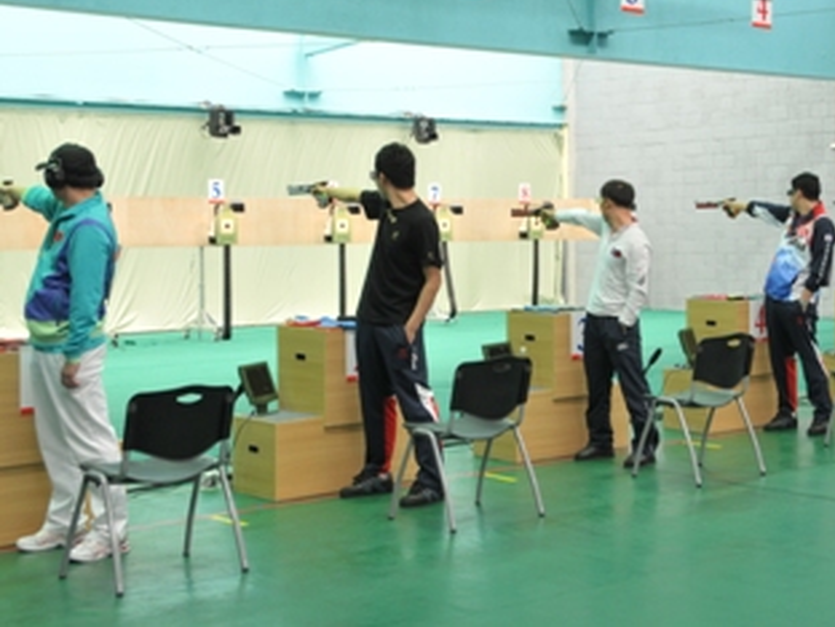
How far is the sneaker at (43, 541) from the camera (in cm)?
691.3
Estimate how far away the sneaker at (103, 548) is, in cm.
672.3
